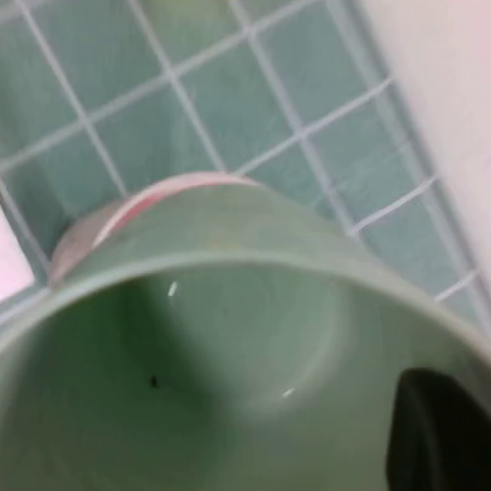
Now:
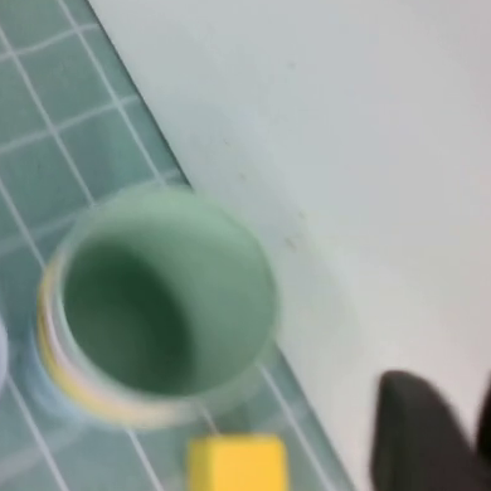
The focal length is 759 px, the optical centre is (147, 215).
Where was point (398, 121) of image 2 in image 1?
out of view
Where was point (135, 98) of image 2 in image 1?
out of view
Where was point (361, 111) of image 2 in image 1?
out of view
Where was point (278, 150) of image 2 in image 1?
out of view
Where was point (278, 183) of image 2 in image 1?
out of view
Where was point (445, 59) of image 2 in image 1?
out of view
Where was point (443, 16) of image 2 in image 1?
out of view
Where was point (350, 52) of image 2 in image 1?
out of view
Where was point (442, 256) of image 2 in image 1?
out of view
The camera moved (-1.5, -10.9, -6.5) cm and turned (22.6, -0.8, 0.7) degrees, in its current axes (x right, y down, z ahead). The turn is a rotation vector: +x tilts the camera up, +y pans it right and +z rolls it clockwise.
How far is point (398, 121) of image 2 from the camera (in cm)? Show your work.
Match in image 1: out of view, so can't triangulate
Estimated depth ≈ 28.7 cm
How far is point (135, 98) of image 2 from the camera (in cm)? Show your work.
Match in image 1: out of view, so can't triangulate
Estimated depth ≈ 46.1 cm
